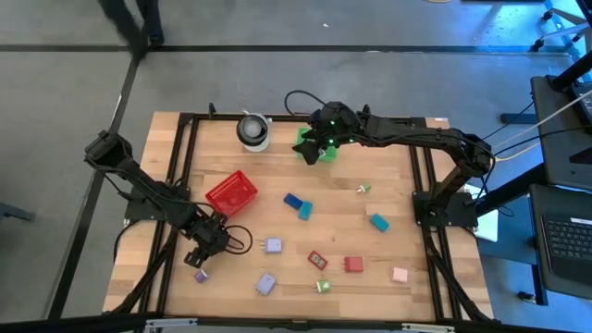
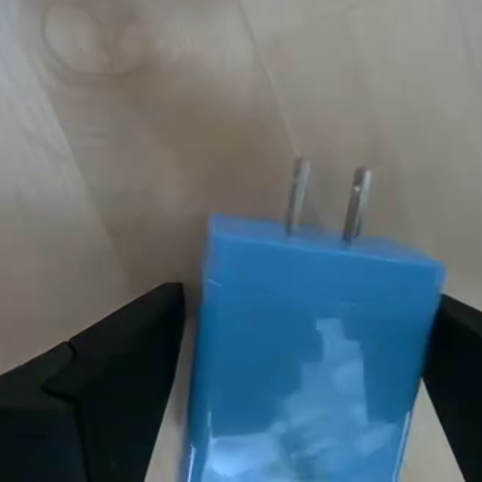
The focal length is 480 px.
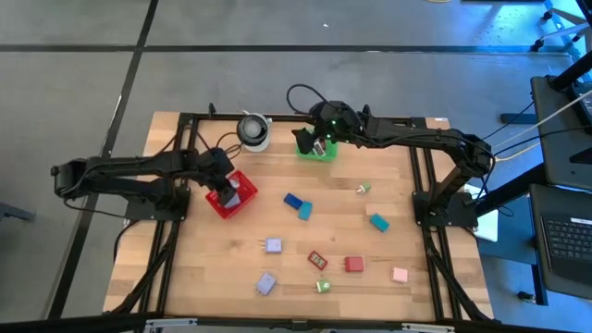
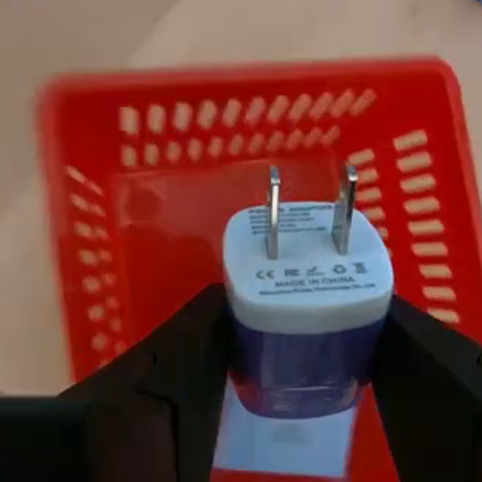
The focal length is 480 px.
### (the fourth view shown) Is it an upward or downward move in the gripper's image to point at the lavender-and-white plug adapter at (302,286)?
Up

